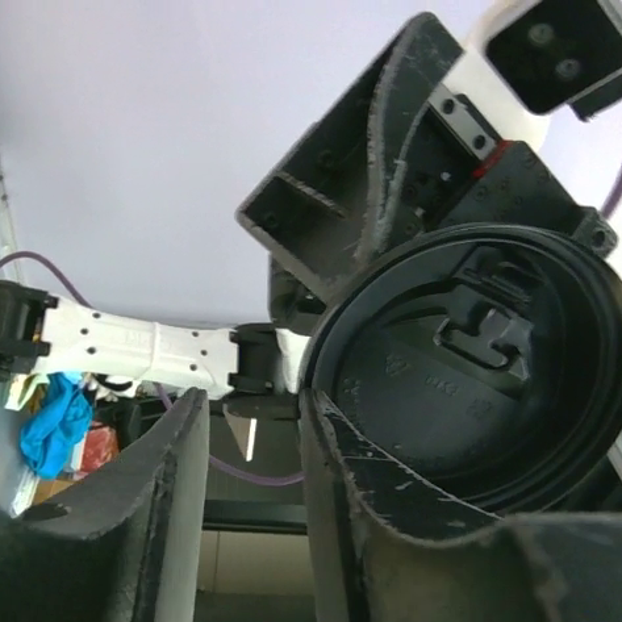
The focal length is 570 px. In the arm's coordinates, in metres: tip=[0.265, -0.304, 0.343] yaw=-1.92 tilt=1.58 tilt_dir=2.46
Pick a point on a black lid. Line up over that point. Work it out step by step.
Black lid: pixel (476, 349)
Where the gripper would land: (251, 389)
Gap right in the picture ~ -0.008 m (measured parallel to the ground, though from here the point appears right of the landing spot)
Gap up in the picture ~ -0.014 m (measured parallel to the ground, though from here the point appears above the landing spot)
Picture right, in the arm's axes = (cos(yaw), sin(yaw)) = (cos(-1.92), sin(-1.92)) = (-0.342, -0.940)
Picture up, in the arm's axes = (-sin(yaw), cos(yaw)) = (0.940, -0.342)
Move = gap right * picture right + gap up * picture up = -0.008 * (-0.342, -0.940) + (-0.014) * (0.940, -0.342) = (-0.010, 0.012) m
Goal = tip + move = (0.265, -0.304) + (-0.010, 0.012) = (0.255, -0.292) m
Distance to move = sqrt((-0.010)**2 + 0.012**2) = 0.016 m
Lined up before the move (within 0.02 m)? 0.016 < 0.02, so yes
